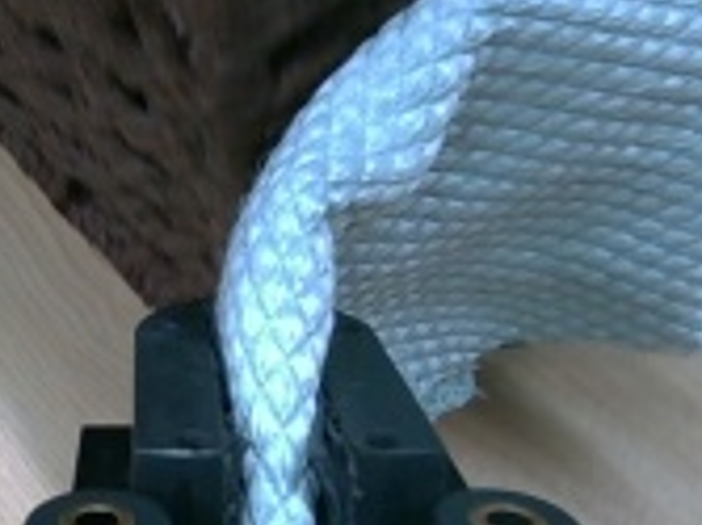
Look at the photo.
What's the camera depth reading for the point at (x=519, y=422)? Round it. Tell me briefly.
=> Around 6 inches.
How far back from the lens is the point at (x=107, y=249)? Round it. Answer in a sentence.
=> The camera is 7 inches from the point at (x=107, y=249).
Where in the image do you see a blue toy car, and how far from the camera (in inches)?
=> There isn't a blue toy car in this view.
